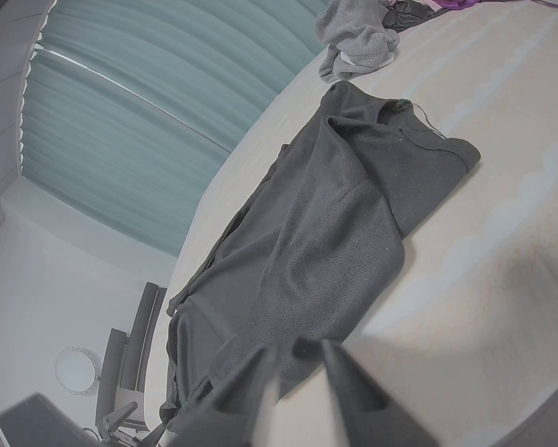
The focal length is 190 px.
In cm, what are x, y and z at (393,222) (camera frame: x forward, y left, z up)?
(9.3, -6.2, 0.1)

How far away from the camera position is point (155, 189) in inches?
68.15

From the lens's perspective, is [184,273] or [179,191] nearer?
[184,273]

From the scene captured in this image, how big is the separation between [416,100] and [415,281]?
16.6 centimetres

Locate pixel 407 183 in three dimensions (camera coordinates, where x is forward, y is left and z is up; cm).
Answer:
(10.8, -8.3, 2.8)

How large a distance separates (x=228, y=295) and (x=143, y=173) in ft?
6.312

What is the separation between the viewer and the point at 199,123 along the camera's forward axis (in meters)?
1.393

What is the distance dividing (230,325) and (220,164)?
5.410ft

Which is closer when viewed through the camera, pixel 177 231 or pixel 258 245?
pixel 258 245

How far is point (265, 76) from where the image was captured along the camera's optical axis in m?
1.201

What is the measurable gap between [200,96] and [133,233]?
1.798m

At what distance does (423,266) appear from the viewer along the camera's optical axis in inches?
3.12

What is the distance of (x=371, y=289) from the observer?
0.290ft

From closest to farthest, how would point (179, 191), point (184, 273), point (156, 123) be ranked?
point (184, 273) < point (156, 123) < point (179, 191)

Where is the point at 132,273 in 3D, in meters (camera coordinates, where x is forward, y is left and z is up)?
(1.893, 1.748, -0.542)

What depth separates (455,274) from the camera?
64mm

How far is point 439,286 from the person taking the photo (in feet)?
0.223

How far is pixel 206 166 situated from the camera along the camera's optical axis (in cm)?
164.6

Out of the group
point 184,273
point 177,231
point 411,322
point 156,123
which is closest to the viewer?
point 411,322

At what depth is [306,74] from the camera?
0.677 meters

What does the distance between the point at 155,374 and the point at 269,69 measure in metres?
1.743

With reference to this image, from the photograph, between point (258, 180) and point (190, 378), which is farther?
point (258, 180)

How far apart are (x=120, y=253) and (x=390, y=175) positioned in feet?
8.875
